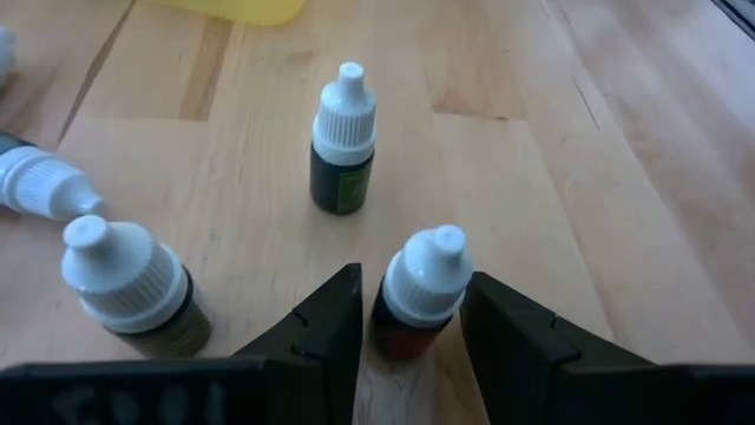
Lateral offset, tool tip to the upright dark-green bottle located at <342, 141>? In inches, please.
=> Left by 0.8 in.
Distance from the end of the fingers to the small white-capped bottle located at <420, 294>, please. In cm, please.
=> 3.4 cm.
